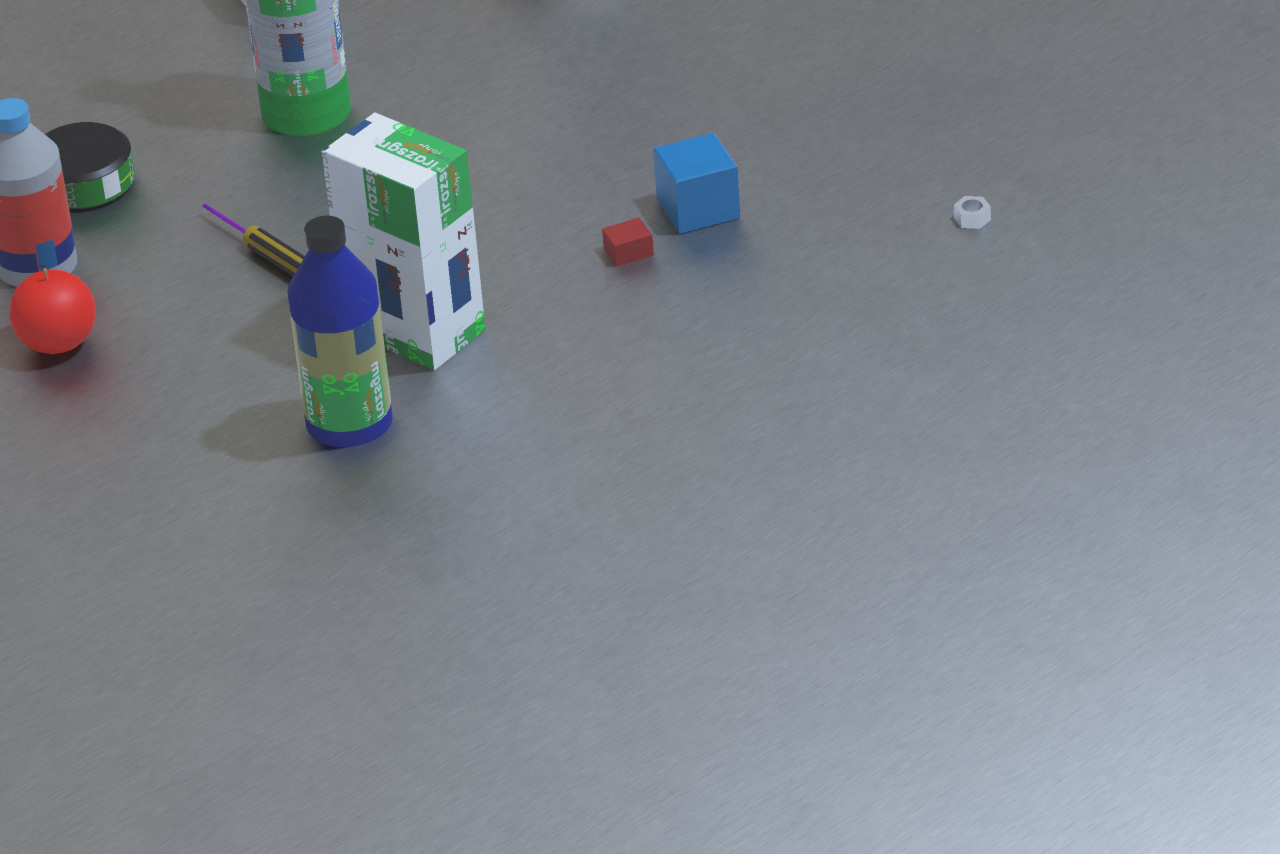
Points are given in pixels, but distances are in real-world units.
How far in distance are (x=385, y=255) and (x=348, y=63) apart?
429mm

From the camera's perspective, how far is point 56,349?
3454mm

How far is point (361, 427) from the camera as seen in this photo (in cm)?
335.2

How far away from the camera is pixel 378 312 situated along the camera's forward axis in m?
3.316

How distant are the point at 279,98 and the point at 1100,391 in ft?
2.506

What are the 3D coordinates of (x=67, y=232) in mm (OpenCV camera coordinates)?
(-459, -156, 3541)

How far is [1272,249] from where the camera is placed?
11.439 ft

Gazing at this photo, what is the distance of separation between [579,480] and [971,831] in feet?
1.577

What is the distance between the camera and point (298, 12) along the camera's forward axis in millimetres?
3619

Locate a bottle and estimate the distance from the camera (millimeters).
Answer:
(31, 199), 3495 millimeters

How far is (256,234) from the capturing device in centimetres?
355.4

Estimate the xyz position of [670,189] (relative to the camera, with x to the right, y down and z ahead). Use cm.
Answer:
(2.4, -19.0, 353.9)

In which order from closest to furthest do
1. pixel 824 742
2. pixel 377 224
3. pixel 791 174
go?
pixel 824 742
pixel 377 224
pixel 791 174

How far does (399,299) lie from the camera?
3.408m

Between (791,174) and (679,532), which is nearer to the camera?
(679,532)

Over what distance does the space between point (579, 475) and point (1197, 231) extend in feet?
1.838

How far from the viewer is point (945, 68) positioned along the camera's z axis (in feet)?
12.185

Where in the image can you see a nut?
(972,212)

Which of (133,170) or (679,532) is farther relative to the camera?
(133,170)
